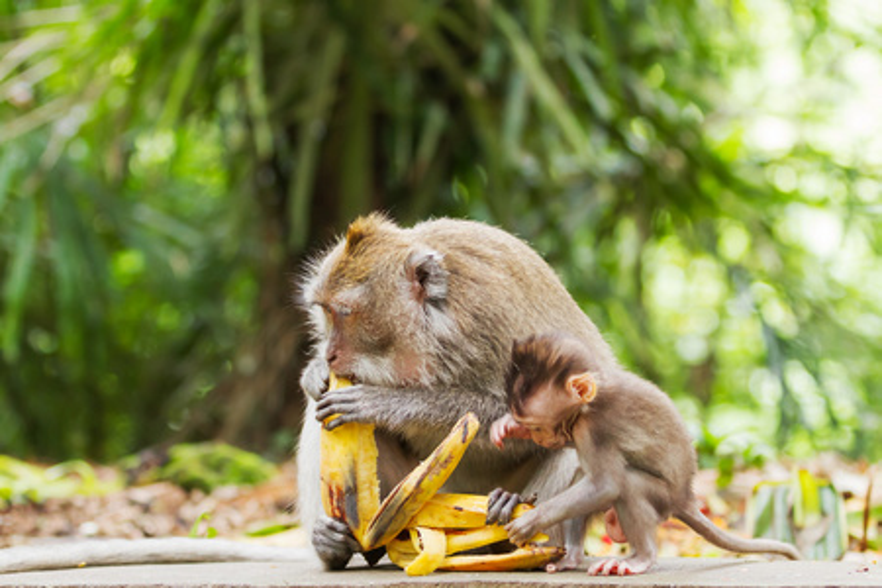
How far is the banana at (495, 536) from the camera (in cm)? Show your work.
Edges: (447, 548), (546, 535)
True size ≈ 28.3 cm
Size in pixels = sqrt((546 - 447)^2 + (548 - 535)^2) = 100 px
Focal length ≈ 1050 px
Depth = focal length * true size / size in pixels = 1050 * 28.3 / 100 = 297.1 cm
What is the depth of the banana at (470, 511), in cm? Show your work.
Edges: (421, 509), (529, 509)
True size ≈ 31.2 cm
Size in pixels = 529 - 421 = 108 px
Depth = focal length * true size / size in pixels = 1050 * 31.2 / 108 = 303.3 cm
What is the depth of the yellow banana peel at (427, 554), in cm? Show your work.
Edges: (423, 527), (423, 575)
True size ≈ 13.2 cm
Size in pixels = 575 - 527 = 48 px
Depth = focal length * true size / size in pixels = 1050 * 13.2 / 48 = 288.8 cm
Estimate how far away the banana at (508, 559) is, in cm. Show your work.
Edges: (437, 568), (563, 553)
True size ≈ 35.7 cm
Size in pixels = sqrt((563 - 437)^2 + (568 - 553)^2) = 127 px
Depth = focal length * true size / size in pixels = 1050 * 35.7 / 127 = 295.2 cm
